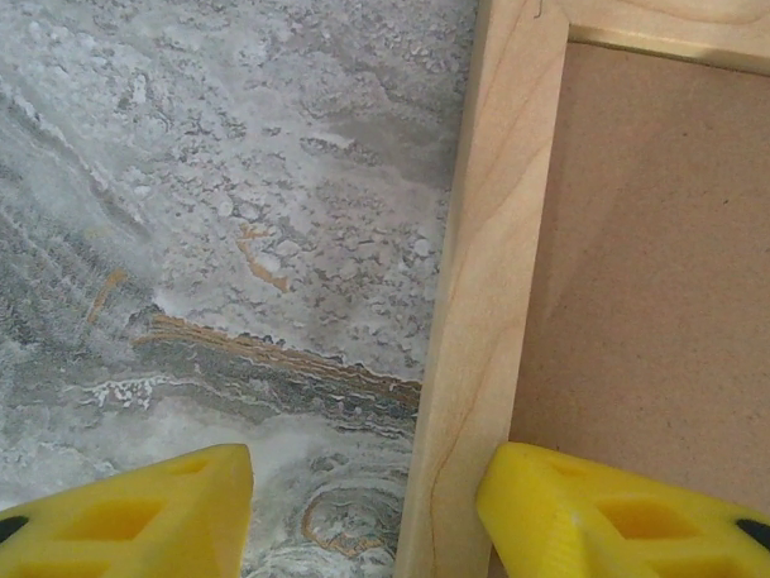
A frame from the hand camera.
Exercise: find the lateral displacement from the fingertips to the rail @ column 481, row 297. Measure in cm.
Answer:
1.9cm to the right
How far must the jaws travel forward to reach the level of the rail @ column 481, row 297? Measure in cm.
Answer:
1.3cm
What is the up/down distance the TCP must travel in the tool frame to align with the rail @ column 481, row 297? Measure in cm.
Answer:
3.0cm up
